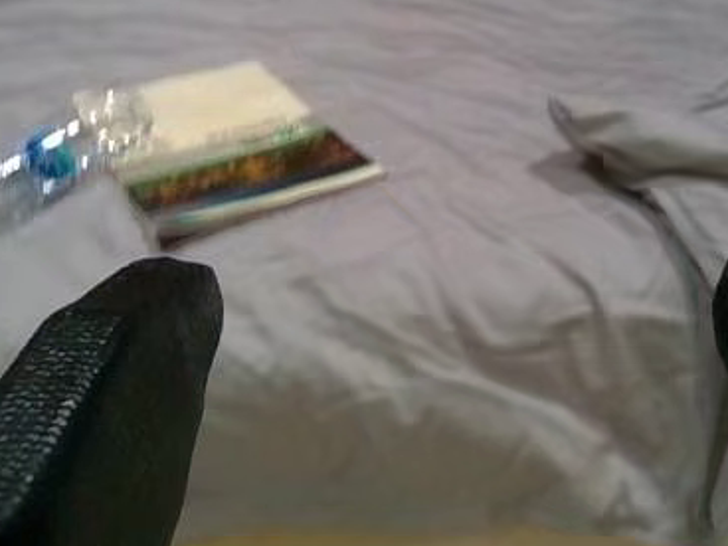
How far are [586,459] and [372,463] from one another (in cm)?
15.6

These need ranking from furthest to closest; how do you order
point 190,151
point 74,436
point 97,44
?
point 97,44
point 190,151
point 74,436

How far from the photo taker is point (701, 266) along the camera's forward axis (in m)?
0.542

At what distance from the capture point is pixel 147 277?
9.1cm

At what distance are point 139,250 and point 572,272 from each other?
315 millimetres

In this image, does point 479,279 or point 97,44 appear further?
point 97,44

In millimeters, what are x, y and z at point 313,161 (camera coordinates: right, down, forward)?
(-42, -96, 685)

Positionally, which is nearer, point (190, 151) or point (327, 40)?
point (190, 151)

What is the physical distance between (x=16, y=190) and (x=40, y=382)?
621mm

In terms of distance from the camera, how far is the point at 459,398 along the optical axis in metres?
0.555

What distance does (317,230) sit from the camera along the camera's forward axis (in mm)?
608

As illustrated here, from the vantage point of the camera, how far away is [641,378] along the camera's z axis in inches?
22.49

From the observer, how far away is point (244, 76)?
2.694 ft

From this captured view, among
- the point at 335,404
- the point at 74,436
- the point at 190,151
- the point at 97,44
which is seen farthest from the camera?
the point at 97,44

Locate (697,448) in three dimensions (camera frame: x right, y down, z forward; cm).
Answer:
(24.2, 12.7, 57.4)

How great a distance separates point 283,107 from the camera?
0.764 m

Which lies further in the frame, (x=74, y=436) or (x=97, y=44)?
(x=97, y=44)

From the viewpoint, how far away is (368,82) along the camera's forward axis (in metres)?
0.804

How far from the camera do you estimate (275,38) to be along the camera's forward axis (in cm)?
89.4

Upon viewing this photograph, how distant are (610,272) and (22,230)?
1.427 feet

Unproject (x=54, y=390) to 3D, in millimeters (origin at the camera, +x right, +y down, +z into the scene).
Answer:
(-26, 10, 69)

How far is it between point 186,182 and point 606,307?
0.344 metres

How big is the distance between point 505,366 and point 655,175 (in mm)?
185
